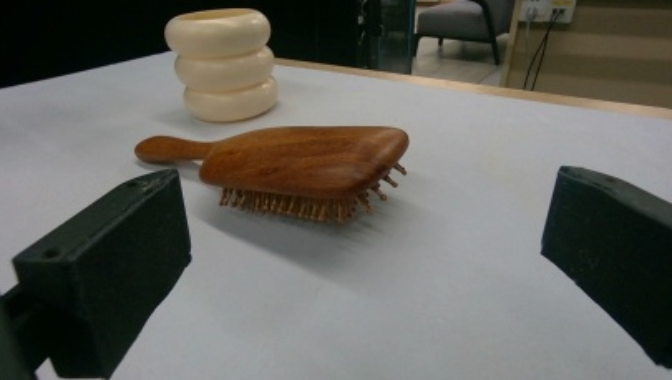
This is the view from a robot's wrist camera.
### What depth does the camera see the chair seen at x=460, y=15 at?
3.036 m

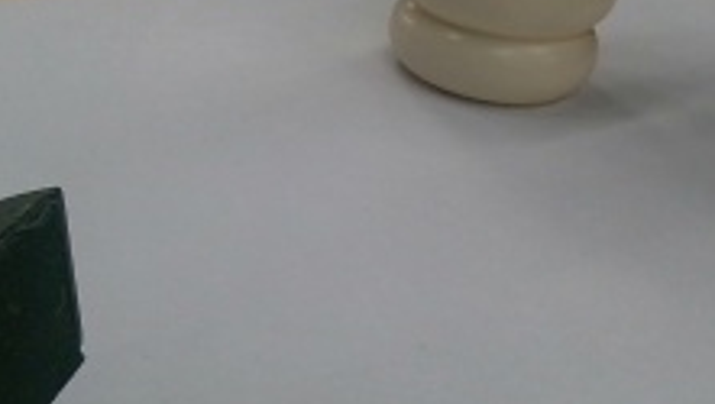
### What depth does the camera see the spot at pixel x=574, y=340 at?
0.210 m

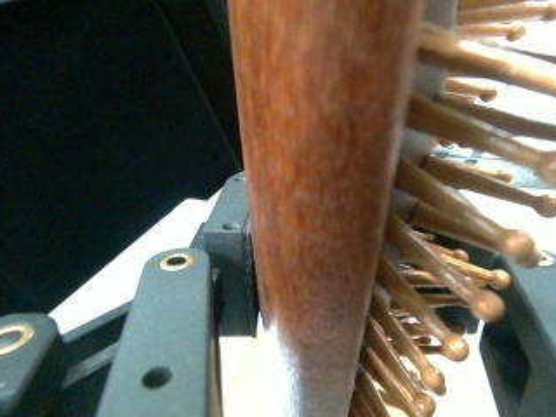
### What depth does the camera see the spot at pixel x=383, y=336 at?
0.074 m

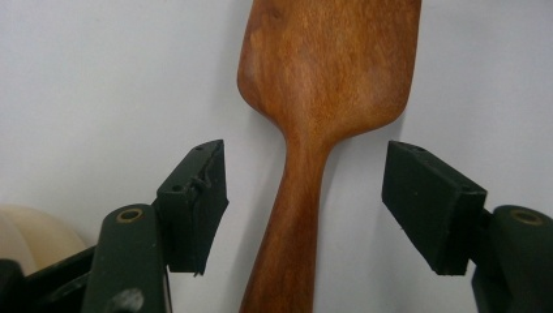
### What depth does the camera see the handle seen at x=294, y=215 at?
0.123 m

